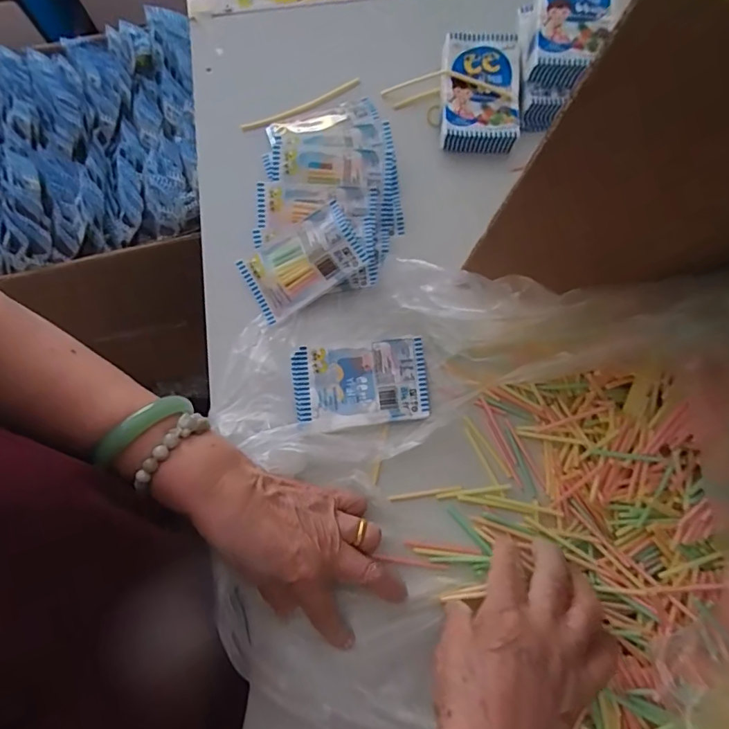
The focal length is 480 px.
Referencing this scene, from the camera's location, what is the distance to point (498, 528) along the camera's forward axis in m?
0.381

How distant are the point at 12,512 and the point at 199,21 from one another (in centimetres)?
51.1

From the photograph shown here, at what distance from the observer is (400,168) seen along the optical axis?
0.471 m

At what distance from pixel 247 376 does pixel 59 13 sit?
0.869 meters

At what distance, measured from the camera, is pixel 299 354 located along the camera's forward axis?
40.2 centimetres

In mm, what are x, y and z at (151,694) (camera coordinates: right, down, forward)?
(-117, 181, 254)

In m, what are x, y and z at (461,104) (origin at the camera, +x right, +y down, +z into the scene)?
(0.089, -0.240, 0.454)

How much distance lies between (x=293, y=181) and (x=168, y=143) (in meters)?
0.240

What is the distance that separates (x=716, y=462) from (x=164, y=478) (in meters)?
0.372

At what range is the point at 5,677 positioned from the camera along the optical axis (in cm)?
18.6

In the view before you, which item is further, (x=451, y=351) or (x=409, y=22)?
(x=409, y=22)

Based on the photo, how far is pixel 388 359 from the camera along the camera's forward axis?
407mm

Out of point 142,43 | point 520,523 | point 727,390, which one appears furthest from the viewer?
point 142,43

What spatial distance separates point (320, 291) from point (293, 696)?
315 mm

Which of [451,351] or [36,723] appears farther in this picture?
[451,351]

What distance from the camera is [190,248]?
557 millimetres

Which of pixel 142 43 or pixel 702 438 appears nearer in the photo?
pixel 702 438

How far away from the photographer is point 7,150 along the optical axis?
560mm

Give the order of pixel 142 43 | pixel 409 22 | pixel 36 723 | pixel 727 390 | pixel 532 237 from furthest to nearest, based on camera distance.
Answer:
pixel 142 43 > pixel 409 22 > pixel 727 390 > pixel 532 237 > pixel 36 723

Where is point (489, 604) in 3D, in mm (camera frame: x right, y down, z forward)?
(79, 154, 300)

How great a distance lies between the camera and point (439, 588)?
0.367m

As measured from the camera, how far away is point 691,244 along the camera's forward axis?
0.964 feet

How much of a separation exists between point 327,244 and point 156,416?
18.8 centimetres
